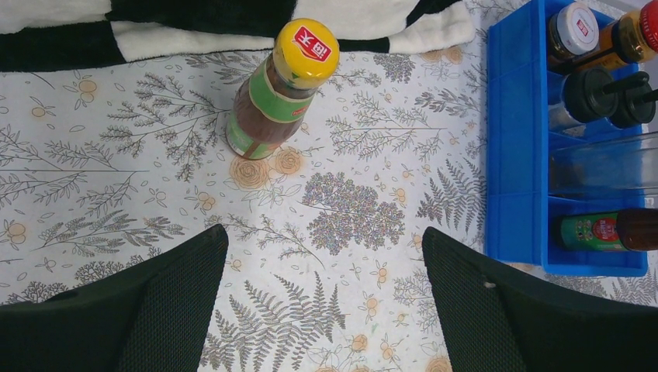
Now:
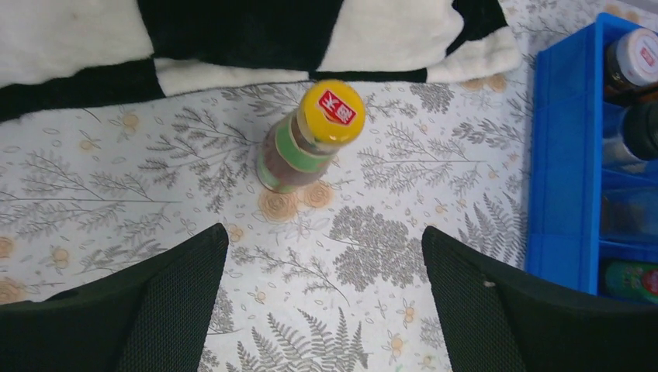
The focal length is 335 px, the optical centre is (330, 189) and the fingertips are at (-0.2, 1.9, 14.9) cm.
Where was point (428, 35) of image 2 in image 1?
[390, 1]
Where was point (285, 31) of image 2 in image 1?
out of view
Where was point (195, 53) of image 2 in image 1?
[156, 15]
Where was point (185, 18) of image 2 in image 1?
out of view
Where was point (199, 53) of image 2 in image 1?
[160, 16]
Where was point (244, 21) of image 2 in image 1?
out of view
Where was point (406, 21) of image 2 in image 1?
out of view
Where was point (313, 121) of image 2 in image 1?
[290, 56]
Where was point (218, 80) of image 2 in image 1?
[181, 45]
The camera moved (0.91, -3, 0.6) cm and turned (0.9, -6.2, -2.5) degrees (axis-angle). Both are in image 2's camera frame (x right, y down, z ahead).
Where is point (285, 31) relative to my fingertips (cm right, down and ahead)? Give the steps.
Match in image 1: out of view, so can't triangulate
Depth by eye ≈ 26.9 cm
Right of the camera = (x - centre x) * depth / focal length = (285 - 330) * 26.9 / 335 = -3.6 cm
Down from the camera = (y - centre y) * depth / focal length = (31 - 189) * 26.9 / 335 = -12.7 cm
Offset = (right, down, depth) - fingertips = (-3.6, -12.7, 26.9) - (-0.2, 1.9, 14.9) = (-3.4, -14.6, 12.0) cm
Would the fingertips close on that exact spot? no
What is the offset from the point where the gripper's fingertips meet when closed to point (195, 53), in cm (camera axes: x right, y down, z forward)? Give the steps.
Match in image 1: (156, 15)
Lens distortion: small
Corrected for the turn = (156, 15) rotated by (-0.9, 6.2, 2.5) degrees = (208, 23)
Shift in y = 23 - 53 = -30 px
Pixels from centre = 23 - 189 = -166 px
Depth = (focal length * move down - pixels from centre * move ahead) / shift = (335 * (-3) - (-166) * 0.6) / (-30) = (-1005 - (-99.6)) / (-30) = -905.4 / (-30) = 30.2 cm
Right of the camera ≈ -12.4 cm
Down from the camera ≈ -12.4 cm
Offset = (right, down, depth) - fingertips = (-12.4, -12.4, 30.2) - (-0.2, 1.9, 14.9) = (-12.2, -14.3, 15.3) cm
Would the fingertips close on that exact spot? no
